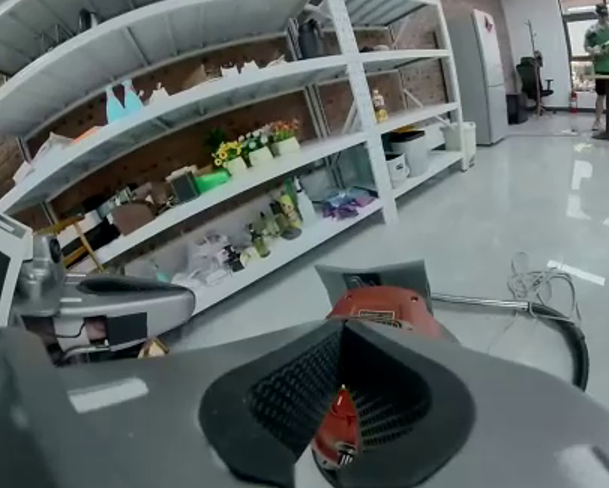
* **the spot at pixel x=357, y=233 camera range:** 54 in.
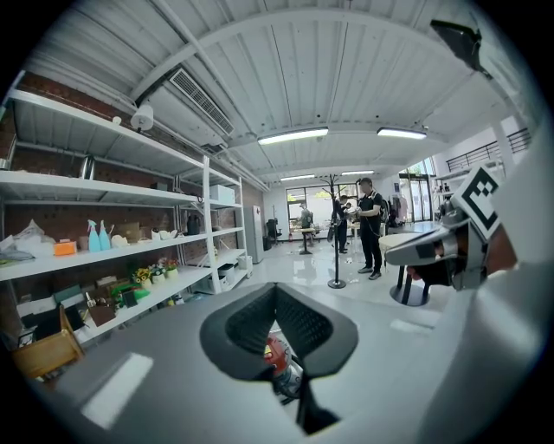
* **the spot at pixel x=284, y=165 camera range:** 159 in.
